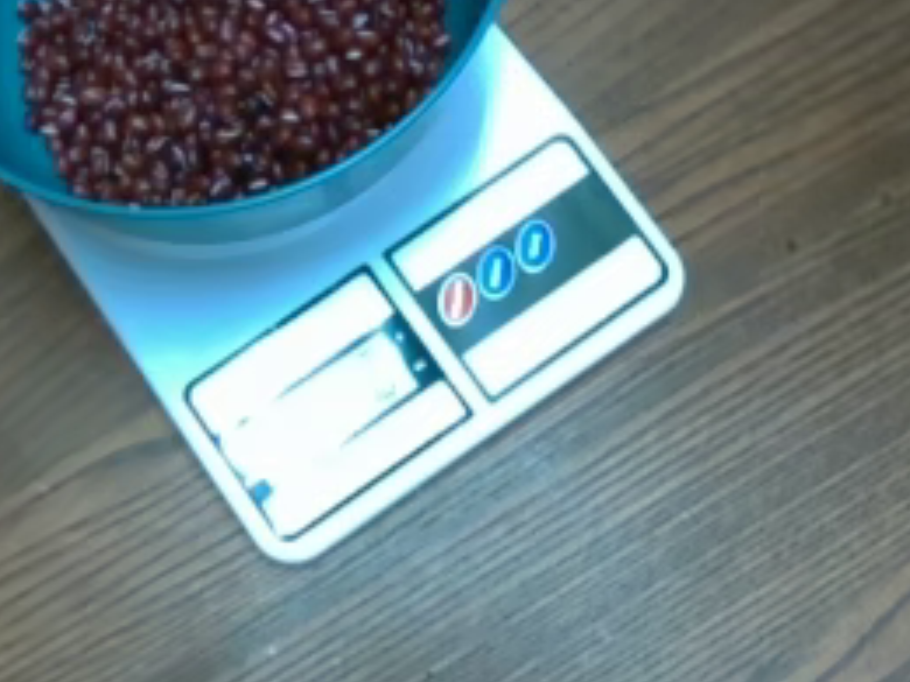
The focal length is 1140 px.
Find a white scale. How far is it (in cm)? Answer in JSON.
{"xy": [348, 341], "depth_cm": 34.2}
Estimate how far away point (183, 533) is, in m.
0.35
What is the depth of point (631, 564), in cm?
33.7
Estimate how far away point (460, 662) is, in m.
0.34
